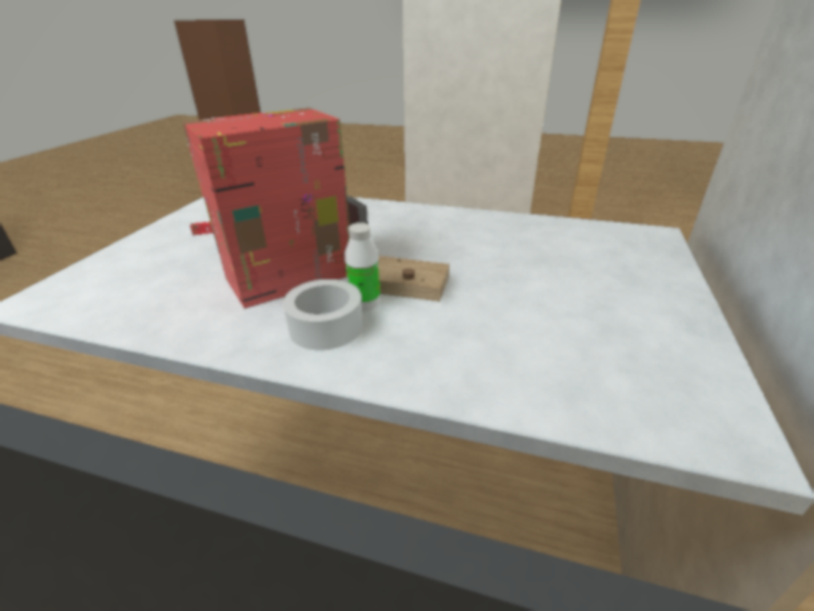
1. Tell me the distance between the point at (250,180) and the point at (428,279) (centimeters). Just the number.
29.3
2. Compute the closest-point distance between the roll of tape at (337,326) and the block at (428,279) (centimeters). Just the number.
5.1
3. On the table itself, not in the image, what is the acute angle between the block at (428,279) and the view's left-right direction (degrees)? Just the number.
15
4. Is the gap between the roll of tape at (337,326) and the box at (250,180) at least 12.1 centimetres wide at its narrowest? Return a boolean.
false
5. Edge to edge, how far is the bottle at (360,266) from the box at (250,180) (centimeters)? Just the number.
6.1
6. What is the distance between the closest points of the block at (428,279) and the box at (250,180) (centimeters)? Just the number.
0.9
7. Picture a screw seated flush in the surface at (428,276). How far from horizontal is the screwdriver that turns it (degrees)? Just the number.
90
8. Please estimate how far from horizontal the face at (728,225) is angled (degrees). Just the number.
90
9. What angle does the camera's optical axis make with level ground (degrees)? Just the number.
33
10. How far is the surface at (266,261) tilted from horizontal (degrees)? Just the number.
90
